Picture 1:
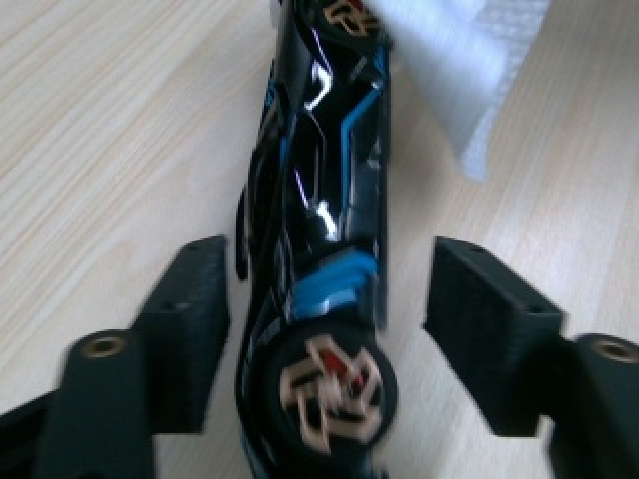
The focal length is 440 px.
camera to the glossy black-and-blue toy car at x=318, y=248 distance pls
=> about 77 millimeters
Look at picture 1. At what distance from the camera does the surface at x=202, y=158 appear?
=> about 166 millimeters
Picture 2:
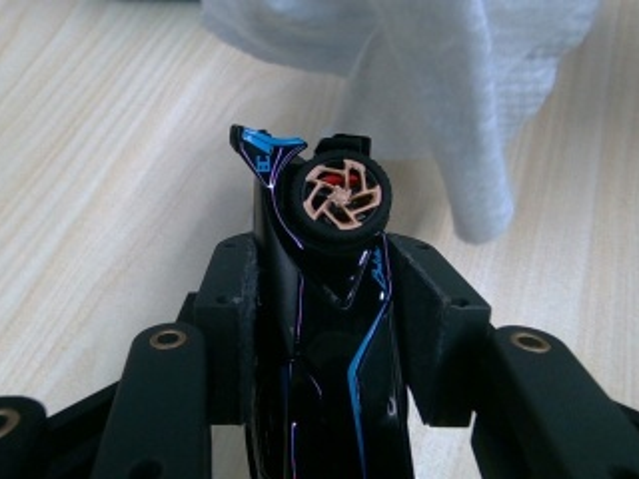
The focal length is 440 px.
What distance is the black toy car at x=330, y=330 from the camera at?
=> about 84 millimeters
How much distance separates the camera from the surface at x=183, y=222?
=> about 161 millimeters
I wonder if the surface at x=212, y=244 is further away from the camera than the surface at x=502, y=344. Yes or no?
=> yes
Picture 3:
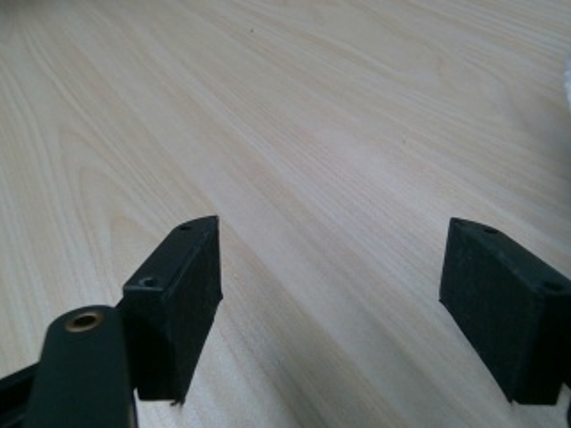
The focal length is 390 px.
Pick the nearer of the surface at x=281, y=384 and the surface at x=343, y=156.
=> the surface at x=281, y=384
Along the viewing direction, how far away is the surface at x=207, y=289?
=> about 89 millimeters
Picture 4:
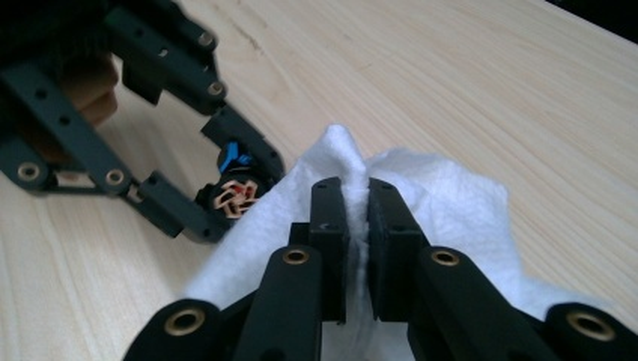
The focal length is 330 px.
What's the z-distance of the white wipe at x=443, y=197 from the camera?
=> about 135 millimeters
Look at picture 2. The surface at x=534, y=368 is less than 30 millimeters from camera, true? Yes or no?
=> no
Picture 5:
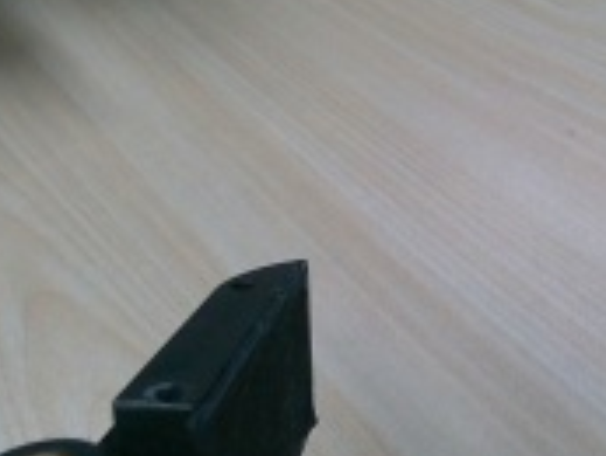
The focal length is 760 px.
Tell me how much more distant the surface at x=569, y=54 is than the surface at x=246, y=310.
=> about 114 millimeters
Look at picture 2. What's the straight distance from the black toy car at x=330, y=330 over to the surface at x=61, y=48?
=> about 193 millimeters
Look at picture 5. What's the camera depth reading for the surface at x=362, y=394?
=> about 150 millimeters
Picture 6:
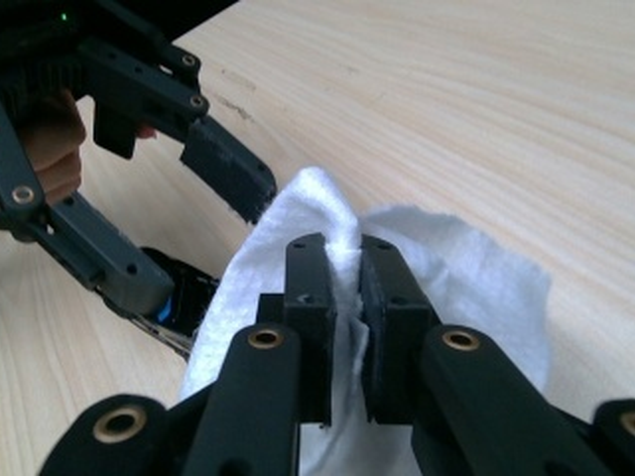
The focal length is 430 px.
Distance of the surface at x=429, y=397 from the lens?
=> about 67 millimeters
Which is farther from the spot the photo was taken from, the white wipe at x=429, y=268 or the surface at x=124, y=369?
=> the surface at x=124, y=369
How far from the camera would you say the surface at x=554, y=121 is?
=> about 235 millimeters
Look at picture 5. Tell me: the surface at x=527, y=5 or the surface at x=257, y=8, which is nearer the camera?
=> the surface at x=527, y=5
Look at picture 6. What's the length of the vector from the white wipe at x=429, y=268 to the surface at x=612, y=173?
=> about 145 millimeters
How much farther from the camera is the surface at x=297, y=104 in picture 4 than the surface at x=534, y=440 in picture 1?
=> 123 millimeters
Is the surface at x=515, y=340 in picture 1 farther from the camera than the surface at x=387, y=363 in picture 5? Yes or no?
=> no
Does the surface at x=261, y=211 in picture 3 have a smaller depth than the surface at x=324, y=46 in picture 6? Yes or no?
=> yes
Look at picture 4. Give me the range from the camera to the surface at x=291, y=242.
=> about 84 millimeters
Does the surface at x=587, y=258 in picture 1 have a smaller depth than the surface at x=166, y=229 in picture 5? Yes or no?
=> yes
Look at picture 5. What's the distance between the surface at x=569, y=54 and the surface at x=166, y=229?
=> about 115 millimeters
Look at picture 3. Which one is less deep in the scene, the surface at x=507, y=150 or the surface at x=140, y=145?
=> the surface at x=507, y=150
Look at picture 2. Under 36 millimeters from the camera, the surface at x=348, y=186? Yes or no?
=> no
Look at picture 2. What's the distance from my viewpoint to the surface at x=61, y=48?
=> about 190 millimeters
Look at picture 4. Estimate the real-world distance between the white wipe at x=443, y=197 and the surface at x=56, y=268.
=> about 192 millimeters
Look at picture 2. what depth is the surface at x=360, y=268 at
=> about 87 millimeters
